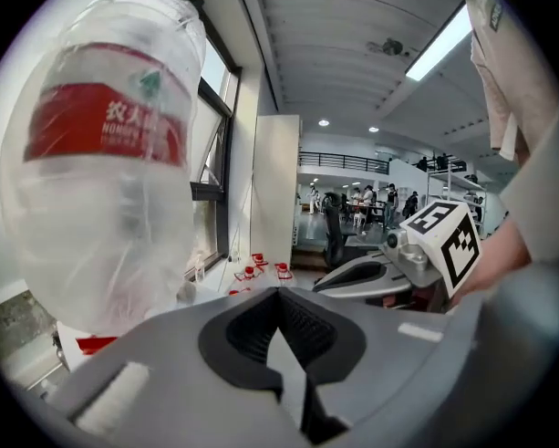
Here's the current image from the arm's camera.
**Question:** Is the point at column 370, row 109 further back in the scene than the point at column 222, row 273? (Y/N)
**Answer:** Y

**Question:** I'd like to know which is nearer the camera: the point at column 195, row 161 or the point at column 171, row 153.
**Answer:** the point at column 171, row 153

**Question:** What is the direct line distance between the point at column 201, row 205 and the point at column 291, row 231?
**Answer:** approximately 0.95 meters

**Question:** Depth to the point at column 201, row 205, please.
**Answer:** approximately 1.30 meters

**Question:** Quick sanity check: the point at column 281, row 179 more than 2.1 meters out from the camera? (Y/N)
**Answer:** N

